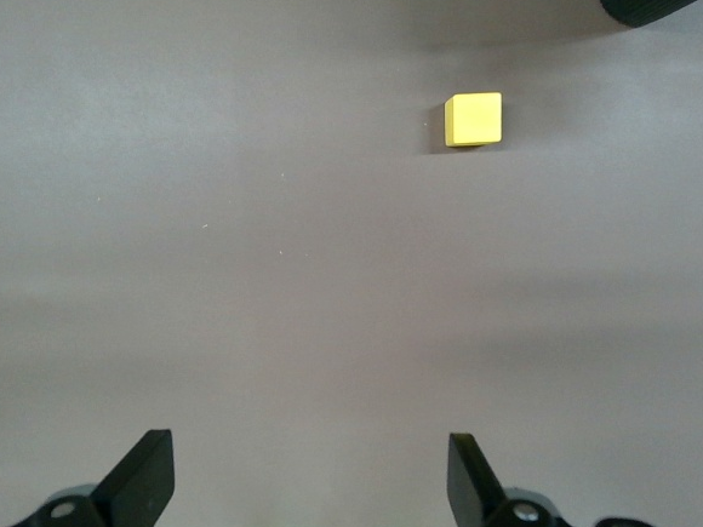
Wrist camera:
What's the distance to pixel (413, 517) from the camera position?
63.0 centimetres

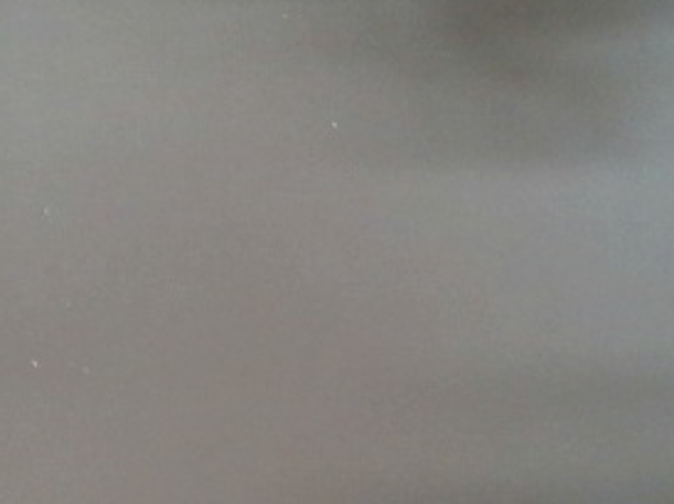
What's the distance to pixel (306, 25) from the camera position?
55.8 centimetres

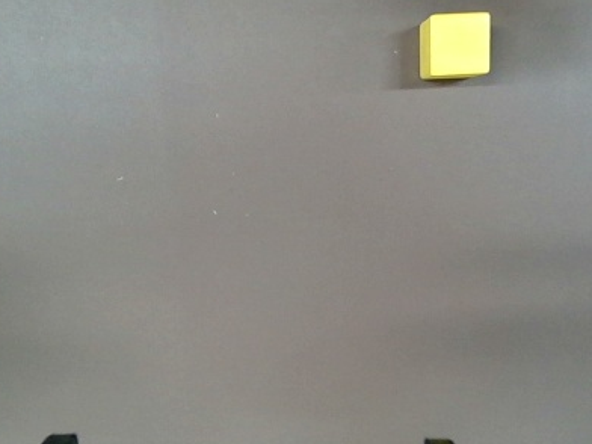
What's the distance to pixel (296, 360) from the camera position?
59.1 centimetres

